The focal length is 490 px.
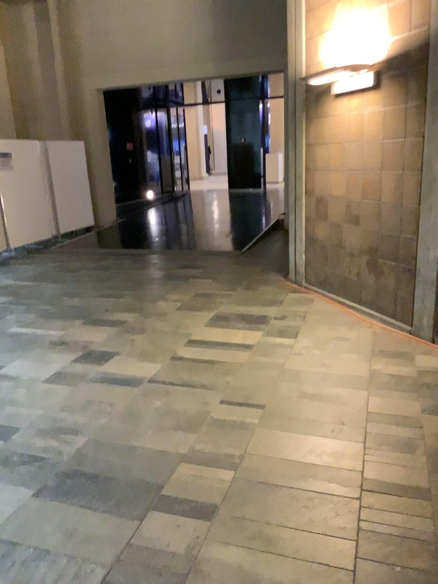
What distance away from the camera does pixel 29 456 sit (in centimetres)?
264

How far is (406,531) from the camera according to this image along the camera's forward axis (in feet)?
6.58

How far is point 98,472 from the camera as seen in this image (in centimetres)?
248

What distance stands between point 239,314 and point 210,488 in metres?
2.36

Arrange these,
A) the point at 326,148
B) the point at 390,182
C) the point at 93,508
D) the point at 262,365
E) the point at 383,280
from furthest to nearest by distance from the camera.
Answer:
the point at 326,148 → the point at 383,280 → the point at 390,182 → the point at 262,365 → the point at 93,508

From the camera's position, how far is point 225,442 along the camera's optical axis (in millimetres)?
2686

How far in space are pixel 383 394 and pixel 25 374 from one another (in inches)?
100

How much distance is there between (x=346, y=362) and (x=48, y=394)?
7.00ft

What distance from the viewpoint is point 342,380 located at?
331 cm

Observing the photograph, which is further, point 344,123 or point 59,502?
point 344,123

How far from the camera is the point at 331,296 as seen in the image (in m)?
4.95

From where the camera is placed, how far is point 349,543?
1955mm

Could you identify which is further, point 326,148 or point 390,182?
point 326,148

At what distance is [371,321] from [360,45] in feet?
7.78

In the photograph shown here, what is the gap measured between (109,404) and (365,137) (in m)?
3.08

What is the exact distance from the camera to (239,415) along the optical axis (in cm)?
296

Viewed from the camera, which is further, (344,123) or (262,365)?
(344,123)

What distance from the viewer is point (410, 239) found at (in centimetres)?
392

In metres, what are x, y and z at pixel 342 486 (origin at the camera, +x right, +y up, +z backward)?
(0.59, -0.95, -2.30)

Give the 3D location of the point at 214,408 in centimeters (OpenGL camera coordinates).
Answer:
(-2, -77, -305)

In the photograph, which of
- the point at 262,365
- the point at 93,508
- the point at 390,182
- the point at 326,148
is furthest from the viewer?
the point at 326,148

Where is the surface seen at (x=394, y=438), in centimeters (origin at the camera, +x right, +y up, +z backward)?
(96, -83, -264)

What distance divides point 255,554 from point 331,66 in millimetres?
4129
